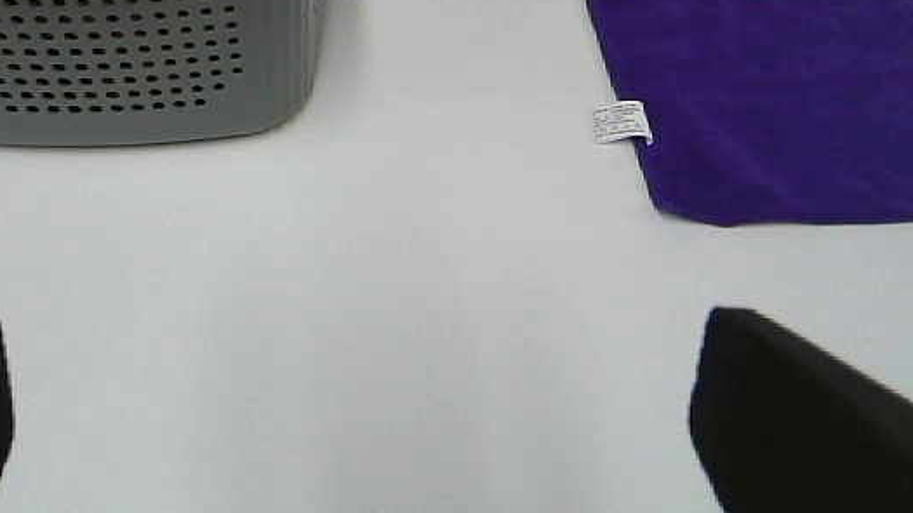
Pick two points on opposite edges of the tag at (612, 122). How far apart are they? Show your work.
True size ≈ 2.8 cm
Edge pixels: (593, 122), (647, 122)
Size in the image = 647 − 593 = 54 px
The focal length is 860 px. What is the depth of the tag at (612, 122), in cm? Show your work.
Depth = focal length × true size / size in the image = 860 × 2.8 / 54 = 44.6 cm
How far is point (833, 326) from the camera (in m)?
0.40
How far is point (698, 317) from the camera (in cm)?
39.9
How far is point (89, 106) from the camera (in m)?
0.42
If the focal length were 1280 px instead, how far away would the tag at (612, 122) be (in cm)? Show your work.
Depth = focal length × true size / size in the image = 1280 × 2.8 / 54 = 66.4 cm
